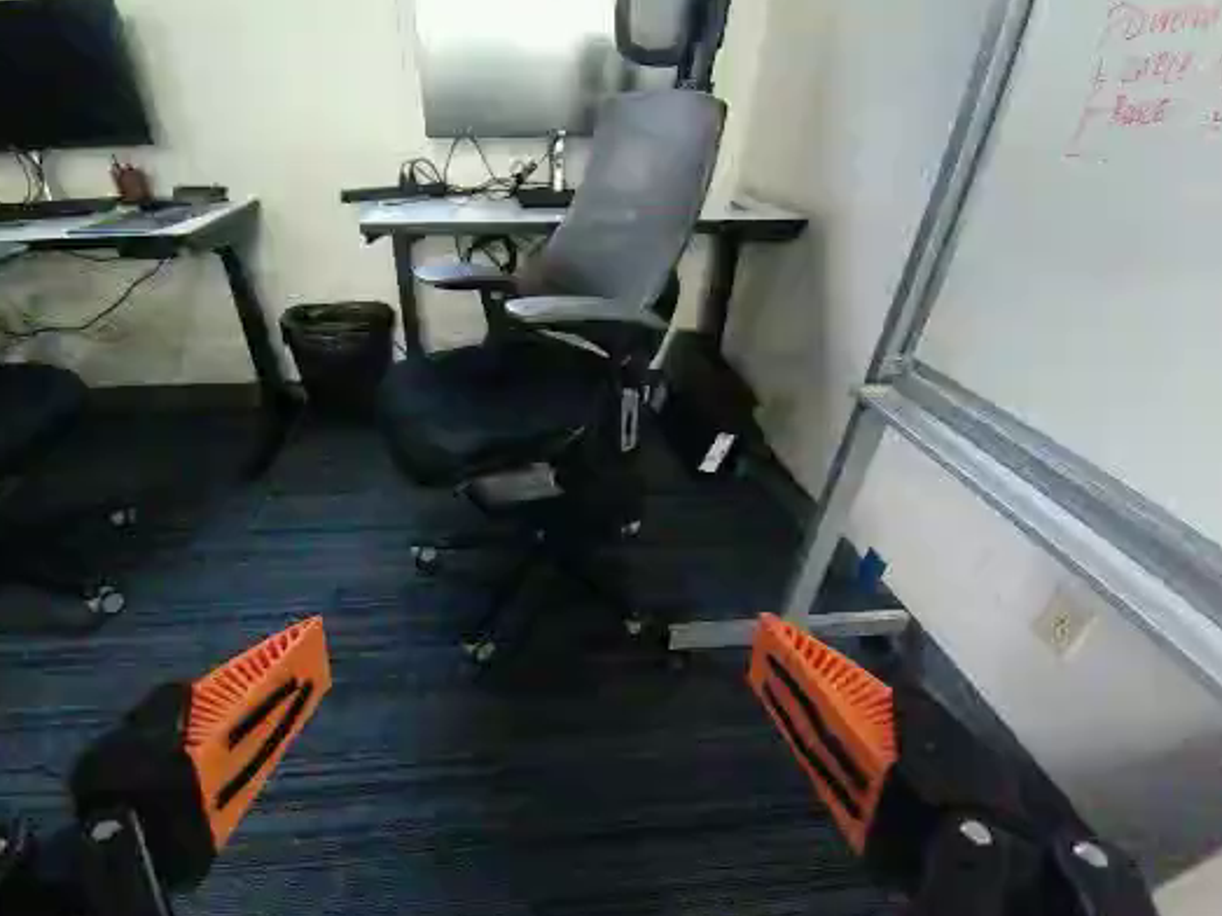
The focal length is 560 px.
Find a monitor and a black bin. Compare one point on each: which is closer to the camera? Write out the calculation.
Monitor: at (24, 73), depth ≈ 147.7 cm
Black bin: at (339, 342), depth ≈ 192.6 cm
Depths: 147.7 < 192.6
Answer: monitor
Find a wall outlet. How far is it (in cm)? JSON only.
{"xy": [1066, 620], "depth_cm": 89.0}
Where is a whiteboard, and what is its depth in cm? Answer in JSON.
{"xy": [1099, 283], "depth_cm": 55.7}
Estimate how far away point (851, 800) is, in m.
0.12
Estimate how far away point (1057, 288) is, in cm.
60.2
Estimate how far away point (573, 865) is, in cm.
91.6
